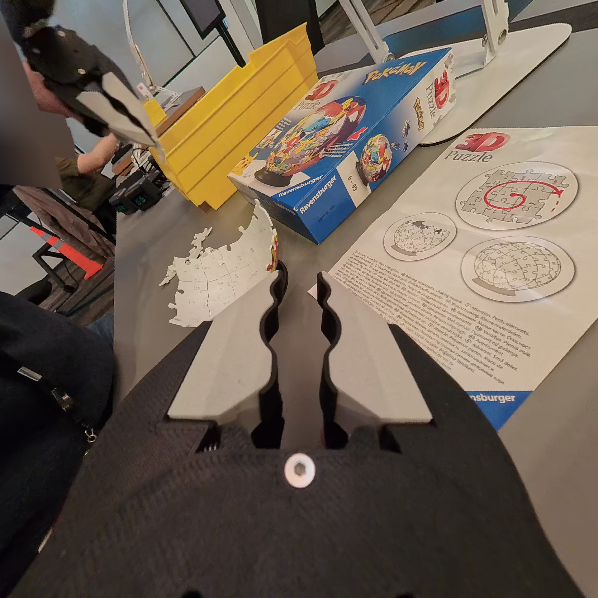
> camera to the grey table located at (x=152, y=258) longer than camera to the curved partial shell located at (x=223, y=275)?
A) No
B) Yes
B
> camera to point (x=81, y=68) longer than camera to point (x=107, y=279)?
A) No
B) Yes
A
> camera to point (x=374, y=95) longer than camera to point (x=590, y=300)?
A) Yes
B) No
A
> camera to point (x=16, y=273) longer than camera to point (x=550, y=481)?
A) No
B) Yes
B
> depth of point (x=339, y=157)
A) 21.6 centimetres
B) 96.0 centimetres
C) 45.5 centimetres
A
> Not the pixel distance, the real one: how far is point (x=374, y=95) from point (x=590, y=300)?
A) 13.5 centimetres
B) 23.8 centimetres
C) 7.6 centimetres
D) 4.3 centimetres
B
